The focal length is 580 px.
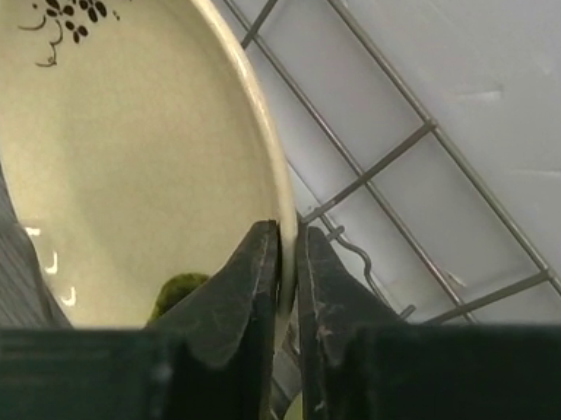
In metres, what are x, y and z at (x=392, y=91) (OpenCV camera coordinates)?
(0.053, -0.057, 0.268)

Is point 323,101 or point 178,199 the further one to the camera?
point 323,101

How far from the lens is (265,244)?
4.99 inches

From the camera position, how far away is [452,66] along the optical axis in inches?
9.59

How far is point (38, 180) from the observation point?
8.77 inches

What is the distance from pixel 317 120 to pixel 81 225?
0.450ft

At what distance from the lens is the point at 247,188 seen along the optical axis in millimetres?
161

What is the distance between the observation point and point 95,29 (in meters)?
0.18

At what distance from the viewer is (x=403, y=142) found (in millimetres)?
271

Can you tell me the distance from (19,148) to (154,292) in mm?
77

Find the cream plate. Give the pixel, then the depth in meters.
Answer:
(120, 140), 0.197 meters

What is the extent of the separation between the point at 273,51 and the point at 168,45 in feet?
0.49

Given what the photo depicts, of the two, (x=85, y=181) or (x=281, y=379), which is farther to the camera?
(x=281, y=379)

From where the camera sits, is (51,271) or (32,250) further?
(32,250)

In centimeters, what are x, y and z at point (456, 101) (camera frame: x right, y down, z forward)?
(7.8, -4.8, 25.0)

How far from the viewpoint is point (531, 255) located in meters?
0.25

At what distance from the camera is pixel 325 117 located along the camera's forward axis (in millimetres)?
304

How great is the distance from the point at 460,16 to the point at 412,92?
0.137 feet
